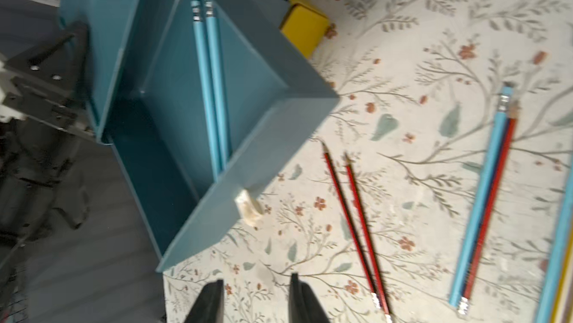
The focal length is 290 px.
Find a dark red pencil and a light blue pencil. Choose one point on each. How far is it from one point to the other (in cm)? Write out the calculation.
Dark red pencil: at (515, 109), depth ~ 23.4 cm
Light blue pencil: at (495, 143), depth ~ 24.1 cm
Offset in the image plane ~ 2.8 cm
Depth offset = 24.1 - 23.4 = 0.7 cm
Straight-line distance = sqrt(offset in the image plane**2 + depth offset**2) = sqrt(2.8**2 + 0.7**2) = 2.9 cm
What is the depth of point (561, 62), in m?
0.216
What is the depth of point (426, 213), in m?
0.283
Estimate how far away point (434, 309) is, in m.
0.282
